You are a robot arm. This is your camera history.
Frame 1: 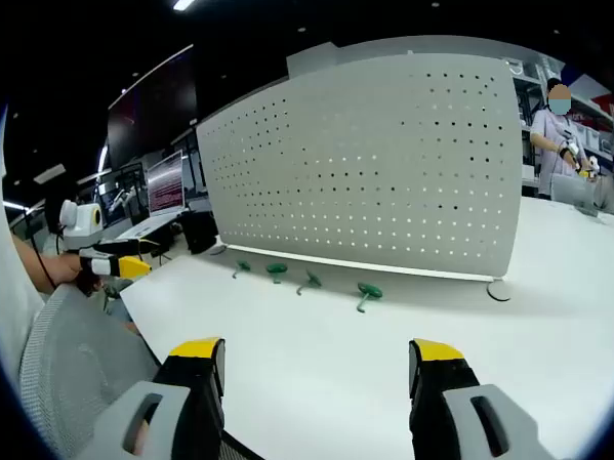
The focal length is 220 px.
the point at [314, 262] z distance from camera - 45.8 cm
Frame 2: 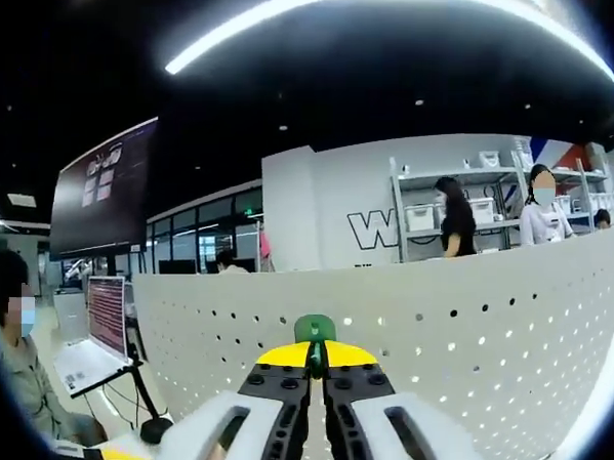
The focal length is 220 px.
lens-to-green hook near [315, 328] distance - 12.0 cm
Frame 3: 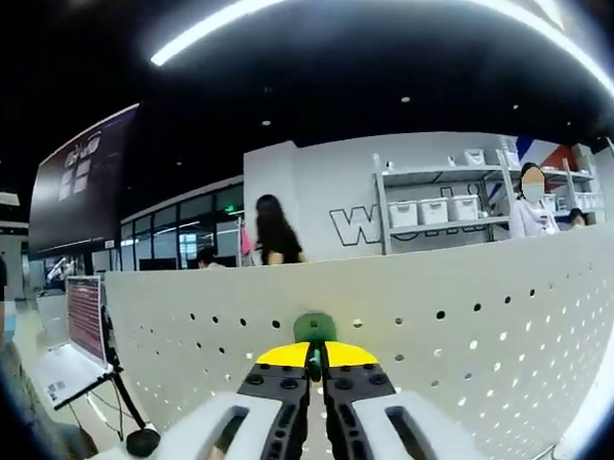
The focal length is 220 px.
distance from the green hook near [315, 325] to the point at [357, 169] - 269.9 cm
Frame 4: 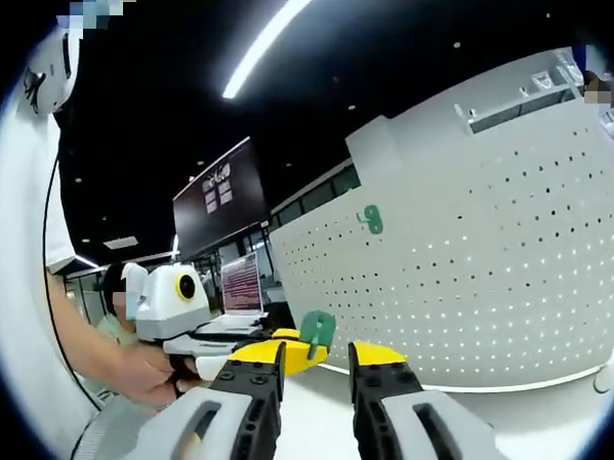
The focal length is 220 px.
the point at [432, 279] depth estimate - 25.9 cm
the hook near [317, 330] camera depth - 14.7 cm
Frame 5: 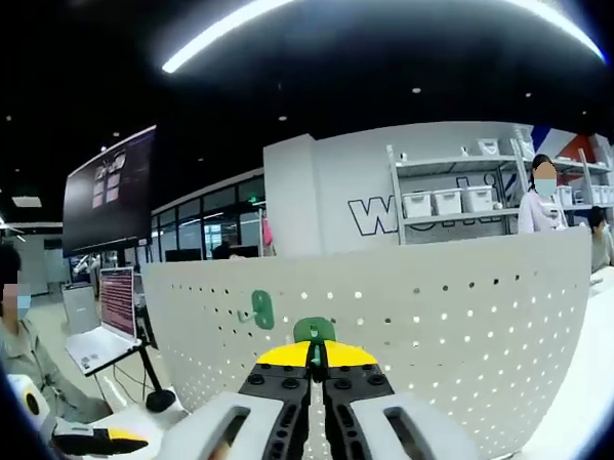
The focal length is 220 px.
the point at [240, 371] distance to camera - 23.5 cm
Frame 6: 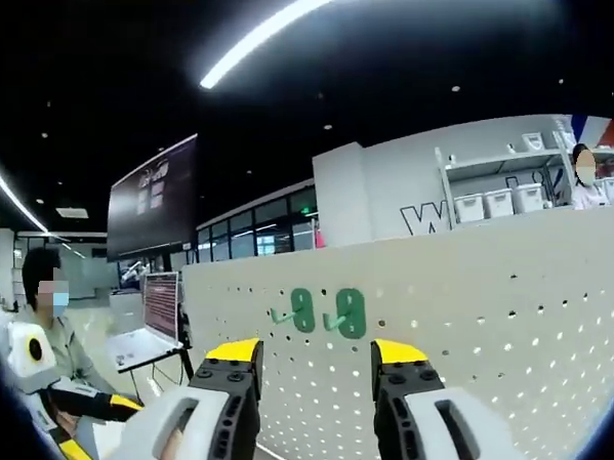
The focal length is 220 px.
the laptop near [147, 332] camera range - 63.4 cm
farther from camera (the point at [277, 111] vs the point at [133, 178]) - The point at [277, 111]
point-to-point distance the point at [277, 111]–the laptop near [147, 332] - 239.2 cm
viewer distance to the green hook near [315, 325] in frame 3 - 11.8 cm
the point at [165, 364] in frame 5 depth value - 32.6 cm
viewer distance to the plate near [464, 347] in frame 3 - 9.3 cm
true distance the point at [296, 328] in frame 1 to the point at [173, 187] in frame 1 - 79.8 cm
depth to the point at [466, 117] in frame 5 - 204.8 cm
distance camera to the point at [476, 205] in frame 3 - 167.1 cm
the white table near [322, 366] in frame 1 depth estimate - 21.3 cm
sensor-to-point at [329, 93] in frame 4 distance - 217.9 cm
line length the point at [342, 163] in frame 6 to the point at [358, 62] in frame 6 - 143.0 cm
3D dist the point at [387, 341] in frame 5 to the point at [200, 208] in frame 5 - 460.1 cm
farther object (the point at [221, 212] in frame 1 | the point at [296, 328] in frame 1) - The point at [221, 212] in frame 1
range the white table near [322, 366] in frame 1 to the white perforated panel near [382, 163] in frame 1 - 30.0 cm
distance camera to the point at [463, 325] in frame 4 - 22.0 cm
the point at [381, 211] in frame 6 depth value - 265.1 cm
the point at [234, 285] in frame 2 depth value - 17.9 cm
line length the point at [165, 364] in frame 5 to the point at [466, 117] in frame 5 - 350.4 cm
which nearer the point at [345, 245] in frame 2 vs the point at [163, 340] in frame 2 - The point at [163, 340] in frame 2
